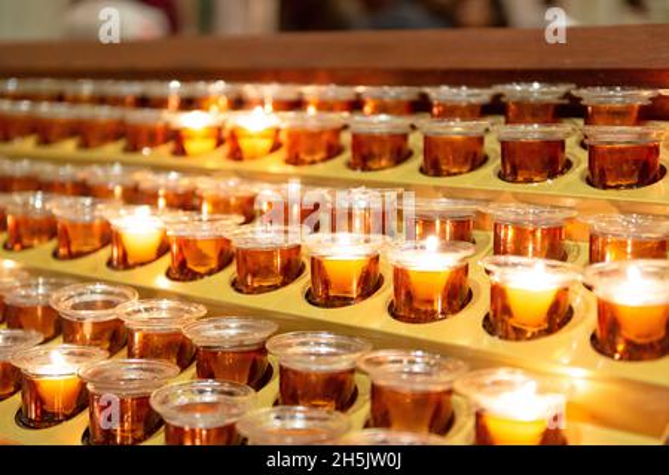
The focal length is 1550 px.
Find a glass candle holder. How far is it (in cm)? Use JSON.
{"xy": [513, 408], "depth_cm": 89.7}
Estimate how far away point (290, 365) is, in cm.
97.8
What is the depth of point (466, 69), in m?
1.220
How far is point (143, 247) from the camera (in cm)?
119.8
